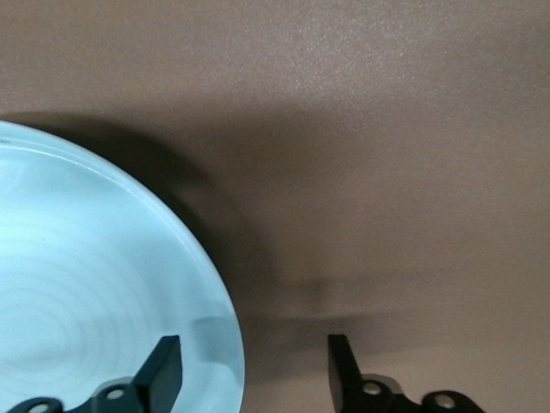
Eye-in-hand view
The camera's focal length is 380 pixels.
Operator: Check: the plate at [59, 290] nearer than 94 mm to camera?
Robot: No
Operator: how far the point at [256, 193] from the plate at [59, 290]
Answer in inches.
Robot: 3.6 in
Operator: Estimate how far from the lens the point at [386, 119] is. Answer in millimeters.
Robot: 139 mm
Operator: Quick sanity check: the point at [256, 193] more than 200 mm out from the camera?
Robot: No
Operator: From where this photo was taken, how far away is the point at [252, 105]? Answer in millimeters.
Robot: 138 mm
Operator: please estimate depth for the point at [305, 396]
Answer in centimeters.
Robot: 17.1 cm
